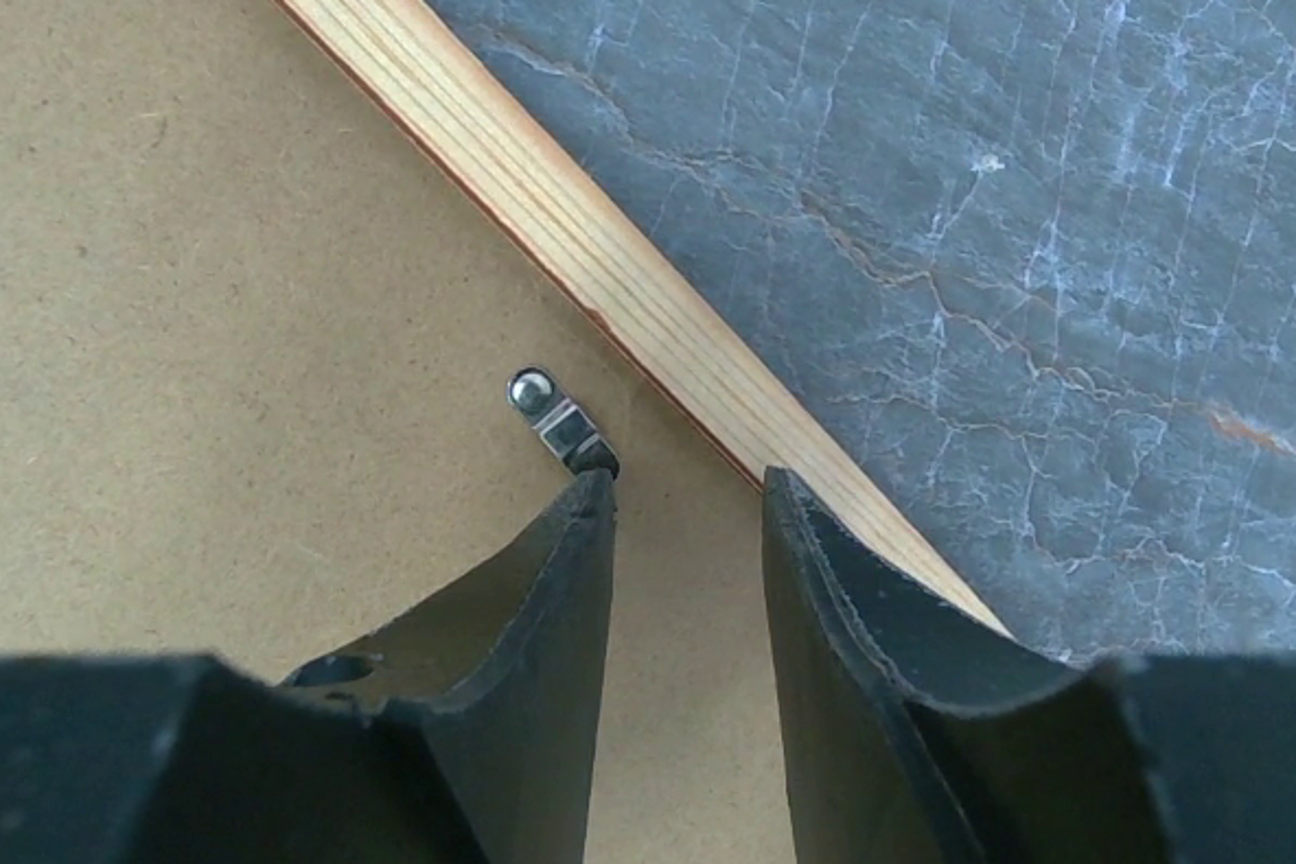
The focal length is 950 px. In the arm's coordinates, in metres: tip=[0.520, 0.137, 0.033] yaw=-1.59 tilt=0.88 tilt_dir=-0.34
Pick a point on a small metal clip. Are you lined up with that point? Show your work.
Small metal clip: pixel (546, 407)
Where the gripper would land if it went straight down: (657, 474)
Offset right in the picture ≈ -0.019 m
Offset up in the picture ≈ 0.013 m
Picture right, in the arm's axes = (cos(yaw), sin(yaw)) = (cos(-1.59), sin(-1.59)) = (-0.019, -1.000)
Picture up, in the arm's axes = (-sin(yaw), cos(yaw)) = (1.000, -0.019)
Move = offset right × picture right + offset up × picture up = -0.019 × (-0.019, -1.000) + 0.013 × (1.000, -0.019) = (0.013, 0.019) m
Goal = tip + move = (0.520, 0.137) + (0.013, 0.019) = (0.533, 0.156) m
Distance to move = √(0.013² + 0.019²) = 0.023 m
Lined up (within 0.02 m)? 0.023 ≥ 0.02, so no
